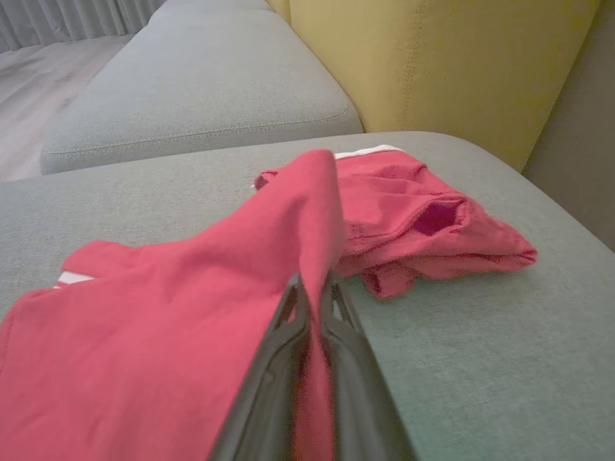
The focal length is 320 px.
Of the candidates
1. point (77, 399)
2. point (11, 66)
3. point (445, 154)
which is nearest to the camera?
point (77, 399)

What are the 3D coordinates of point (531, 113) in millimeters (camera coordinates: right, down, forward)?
(376, -197, 532)

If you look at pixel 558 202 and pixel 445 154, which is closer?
pixel 445 154

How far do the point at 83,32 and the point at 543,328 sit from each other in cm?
400.5

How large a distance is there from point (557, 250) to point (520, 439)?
163mm

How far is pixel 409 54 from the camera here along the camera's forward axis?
1.522 feet

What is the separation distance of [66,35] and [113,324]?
3958 millimetres

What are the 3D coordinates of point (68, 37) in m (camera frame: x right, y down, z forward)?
(-2.201, -1.779, 2.957)

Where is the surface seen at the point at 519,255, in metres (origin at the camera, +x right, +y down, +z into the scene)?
(0.142, 0.016, 0.206)

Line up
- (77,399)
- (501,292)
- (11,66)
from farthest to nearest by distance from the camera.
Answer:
(11,66), (501,292), (77,399)

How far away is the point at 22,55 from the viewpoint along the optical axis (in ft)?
8.750

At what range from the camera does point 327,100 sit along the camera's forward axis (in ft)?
1.877

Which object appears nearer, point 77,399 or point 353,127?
point 77,399

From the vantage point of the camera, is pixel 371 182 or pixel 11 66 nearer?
pixel 371 182

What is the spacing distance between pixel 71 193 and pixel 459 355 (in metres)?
0.362

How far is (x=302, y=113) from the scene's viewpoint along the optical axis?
542mm

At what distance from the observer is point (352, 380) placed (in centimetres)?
6.3

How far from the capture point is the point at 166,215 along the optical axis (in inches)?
10.58

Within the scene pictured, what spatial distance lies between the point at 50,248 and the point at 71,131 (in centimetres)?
36.6

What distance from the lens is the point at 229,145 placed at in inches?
20.58

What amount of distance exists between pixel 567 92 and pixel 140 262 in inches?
26.36

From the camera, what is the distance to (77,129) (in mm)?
511

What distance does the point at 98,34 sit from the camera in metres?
2.980
